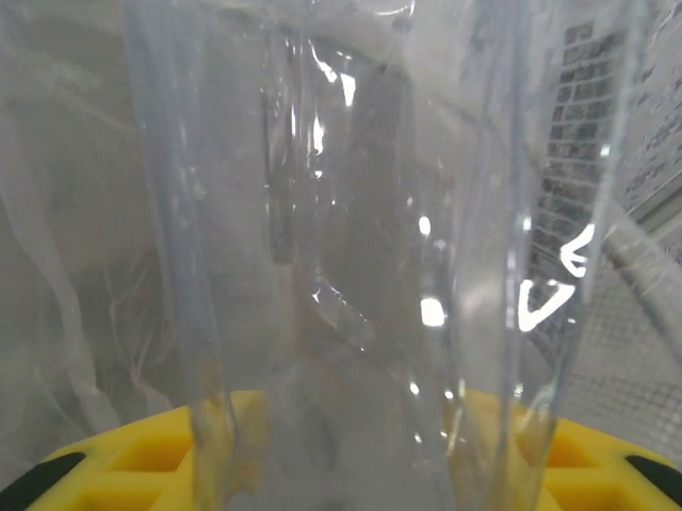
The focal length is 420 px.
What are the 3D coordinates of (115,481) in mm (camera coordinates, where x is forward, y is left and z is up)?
(58, 32, -32)

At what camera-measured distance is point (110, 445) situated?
66 mm

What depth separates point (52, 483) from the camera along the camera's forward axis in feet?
0.18

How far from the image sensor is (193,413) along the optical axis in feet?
0.26

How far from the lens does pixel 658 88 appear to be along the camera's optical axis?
34.1cm

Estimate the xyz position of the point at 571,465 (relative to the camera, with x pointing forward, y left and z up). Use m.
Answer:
(0.067, -0.037, -0.034)

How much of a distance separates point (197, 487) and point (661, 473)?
0.07 meters

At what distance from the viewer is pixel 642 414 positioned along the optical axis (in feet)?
1.55

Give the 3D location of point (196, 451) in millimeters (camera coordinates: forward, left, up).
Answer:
(65, 23, -31)

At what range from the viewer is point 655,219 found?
1.802 feet

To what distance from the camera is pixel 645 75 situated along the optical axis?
321 mm

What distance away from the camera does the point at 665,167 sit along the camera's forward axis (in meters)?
0.48

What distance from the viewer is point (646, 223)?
558 mm

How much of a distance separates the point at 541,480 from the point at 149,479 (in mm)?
55
